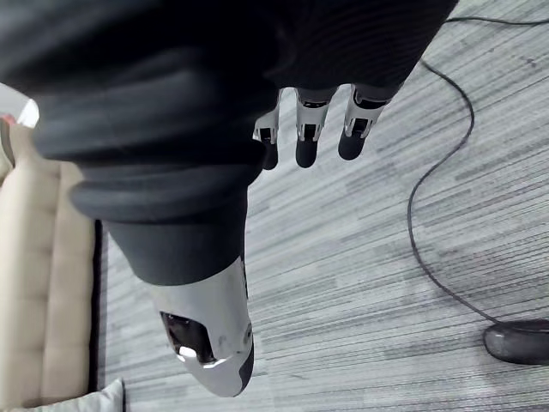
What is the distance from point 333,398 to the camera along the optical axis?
23.03 inches

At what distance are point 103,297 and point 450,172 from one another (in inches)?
57.58

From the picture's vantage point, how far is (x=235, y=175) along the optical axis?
0.054 meters

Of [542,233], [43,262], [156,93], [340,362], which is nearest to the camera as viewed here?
[156,93]

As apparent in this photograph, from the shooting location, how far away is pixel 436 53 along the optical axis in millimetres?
616

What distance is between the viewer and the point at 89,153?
0.154 feet

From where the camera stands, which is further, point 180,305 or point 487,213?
point 487,213

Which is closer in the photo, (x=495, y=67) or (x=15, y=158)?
(x=495, y=67)

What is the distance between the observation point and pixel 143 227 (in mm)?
53

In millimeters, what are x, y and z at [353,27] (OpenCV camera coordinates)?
(18, -40, 55)

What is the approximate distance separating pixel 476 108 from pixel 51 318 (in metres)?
1.550

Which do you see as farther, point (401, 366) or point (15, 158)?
point (15, 158)

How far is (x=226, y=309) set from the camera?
6.6 centimetres

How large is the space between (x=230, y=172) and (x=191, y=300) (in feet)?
0.103

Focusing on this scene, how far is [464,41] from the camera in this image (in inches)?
23.05

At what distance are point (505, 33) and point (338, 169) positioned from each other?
1.473 ft

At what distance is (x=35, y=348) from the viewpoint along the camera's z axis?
0.958m

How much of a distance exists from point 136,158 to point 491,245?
24.85 inches

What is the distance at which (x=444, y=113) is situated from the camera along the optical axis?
58.3 cm

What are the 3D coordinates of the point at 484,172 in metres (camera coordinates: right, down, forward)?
(0.432, -0.086, 0.515)

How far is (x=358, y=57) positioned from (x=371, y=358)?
63.8 centimetres

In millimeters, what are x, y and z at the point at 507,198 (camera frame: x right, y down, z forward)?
(452, -32, 486)

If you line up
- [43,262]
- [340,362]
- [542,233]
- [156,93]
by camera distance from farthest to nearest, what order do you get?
[43,262]
[340,362]
[542,233]
[156,93]
